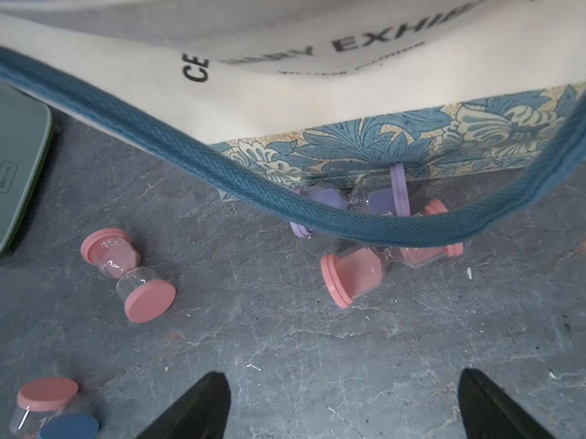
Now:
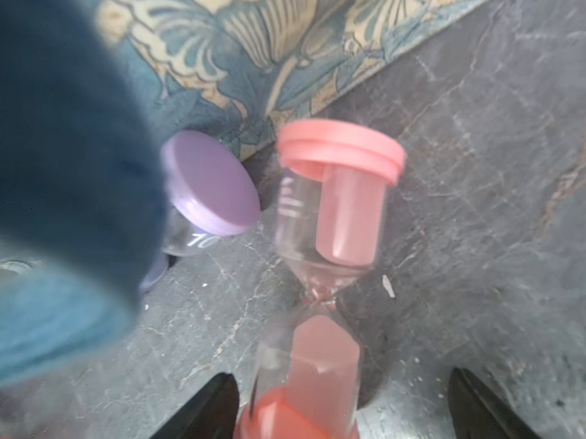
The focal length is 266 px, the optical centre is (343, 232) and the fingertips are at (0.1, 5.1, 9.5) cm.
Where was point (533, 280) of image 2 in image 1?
[541, 292]
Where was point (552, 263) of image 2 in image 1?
[551, 287]
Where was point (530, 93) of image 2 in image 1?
[563, 211]
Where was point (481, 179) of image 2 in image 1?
[530, 240]
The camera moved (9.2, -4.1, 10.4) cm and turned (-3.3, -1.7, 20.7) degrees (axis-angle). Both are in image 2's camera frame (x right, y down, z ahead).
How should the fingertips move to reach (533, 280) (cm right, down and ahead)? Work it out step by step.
Match in image 1: (541, 292)
Lens distortion: small
Without the rotation = (541, 292) rotated by (3.3, 1.7, -20.7) degrees = (559, 201)
Parallax in y = 201 - 280 = -79 px
Pixels from centre = 201 - 232 = -31 px
Depth = (focal length * move down - pixels from centre * move ahead) / parallax = (266 * (-4.1) - (-31) * 10.4) / (-79) = (-1090.6 - (-322.4)) / (-79) = -768.2 / (-79) = 9.7 cm
Right of the camera ~ 7.0 cm
Down from the camera ~ 1.6 cm
Offset = (right, down, depth) - fingertips = (7.0, 1.6, 9.7) - (0.1, 5.1, 9.5) = (6.9, -3.5, 0.2) cm
Would closing now pinch that exact spot? no
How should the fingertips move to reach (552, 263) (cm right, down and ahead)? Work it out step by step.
Match in image 1: (551, 287)
Lens distortion: small, but non-square pixels can throw off triangulation
Depth by eye ~ 8.9 cm
Right of the camera = (x - centre x) * depth / focal length = (552 - 343) * 8.9 / 266 = 7.0 cm
Down from the camera = (y - centre y) * depth / focal length = (263 - 232) * 8.9 / 266 = 1.0 cm
Offset = (right, down, depth) - fingertips = (7.0, 1.0, 8.9) - (0.1, 5.1, 9.5) = (6.9, -4.1, -0.6) cm
Would closing now pinch that exact spot? no
